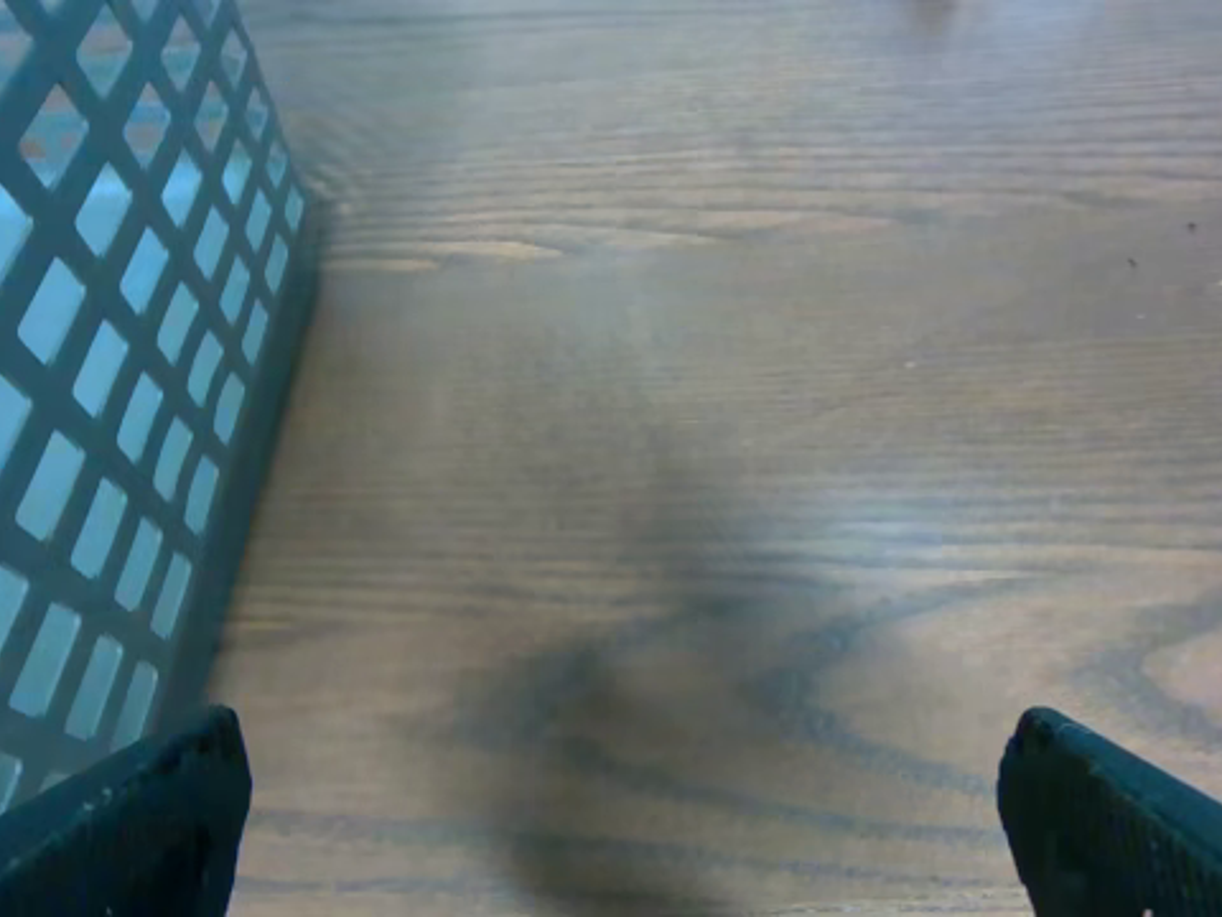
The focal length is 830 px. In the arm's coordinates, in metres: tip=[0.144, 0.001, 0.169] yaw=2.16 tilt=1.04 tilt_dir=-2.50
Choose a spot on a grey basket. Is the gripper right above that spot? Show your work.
Grey basket: at (59, 250)
Where the gripper would land: (670, 906)
Error right in the image ≈ -0.143 m
Error up in the image ≈ 0.130 m
Image right, in the arm's axes = (cos(yaw), sin(yaw)) = (cos(2.16), sin(2.16)) = (-0.556, 0.831)
Image up, in the arm's axes = (-sin(yaw), cos(yaw)) = (-0.831, -0.556)
Move = error right · image right + error up · image up = -0.143 · (-0.556, 0.831) + 0.130 · (-0.831, -0.556) = (-0.029, -0.191) m
New position = tip + move = (0.144, 0.001) + (-0.029, -0.191) = (0.115, -0.190) m
Length of the move = √((-0.029)² + (-0.191)²) = 0.193 m
Lined up (within 0.02 m)? 0.193 ≥ 0.02, so no
